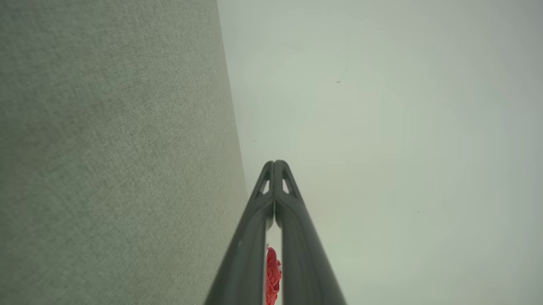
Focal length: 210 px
Is distance camera to pixel x=469, y=62 smaller than 50 centimetres?
yep
is pixel x=417, y=66 behind pixel x=292, y=73 depth-wise
nope
Find the real distance, not the image one, between pixel x=295, y=41 and pixel x=292, y=97.
Approximately 10.7 centimetres.
Tell me the distance from the viewpoint to pixel x=292, y=97.
That's 44.4 centimetres.
Tell me the distance between the camera and pixel x=457, y=93.
34.2 centimetres from the camera.
How far back from the lens is pixel x=387, y=123?
41.9 centimetres.
What's the camera depth reading for pixel x=295, y=41?
38.4 centimetres, roughly.
